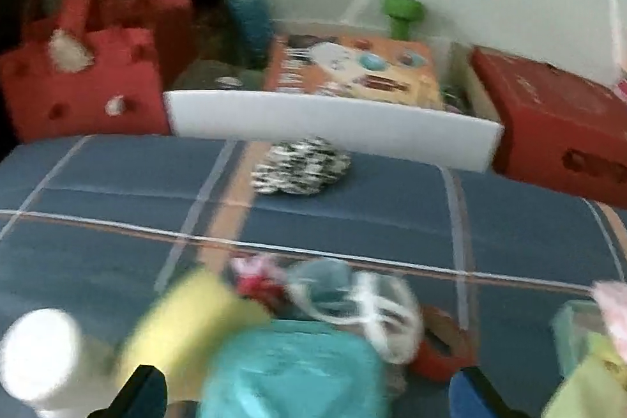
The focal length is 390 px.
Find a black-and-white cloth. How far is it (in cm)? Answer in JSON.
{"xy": [300, 163], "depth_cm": 34.9}
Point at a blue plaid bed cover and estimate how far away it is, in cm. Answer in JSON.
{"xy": [115, 222], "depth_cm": 33.3}
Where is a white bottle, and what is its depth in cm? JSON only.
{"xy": [42, 355], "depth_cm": 15.4}
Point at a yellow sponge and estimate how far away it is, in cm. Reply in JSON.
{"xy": [186, 324], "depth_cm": 16.6}
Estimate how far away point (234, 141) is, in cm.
42.0
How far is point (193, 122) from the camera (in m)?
0.455
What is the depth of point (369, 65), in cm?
48.8
